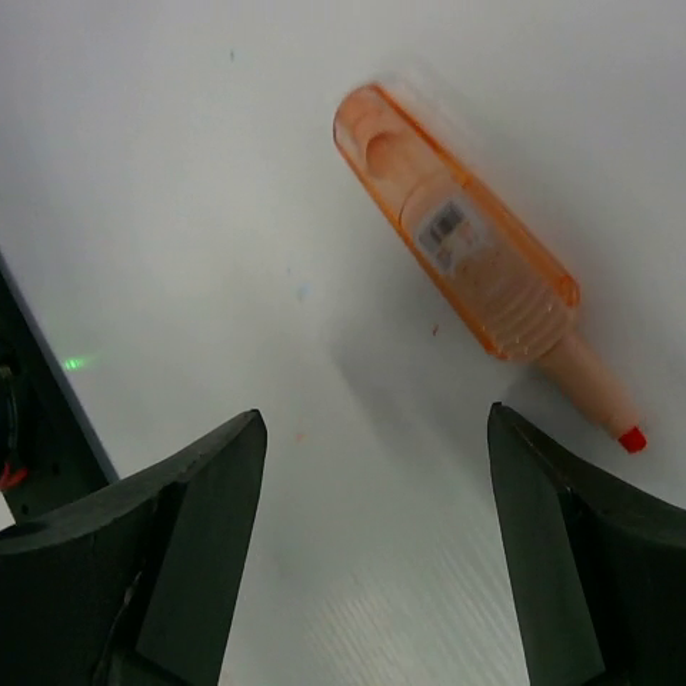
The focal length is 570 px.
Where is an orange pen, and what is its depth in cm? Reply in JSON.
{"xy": [515, 296], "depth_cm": 13.1}
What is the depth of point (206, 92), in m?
0.194
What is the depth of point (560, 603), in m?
0.086
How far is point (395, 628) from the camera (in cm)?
17.7
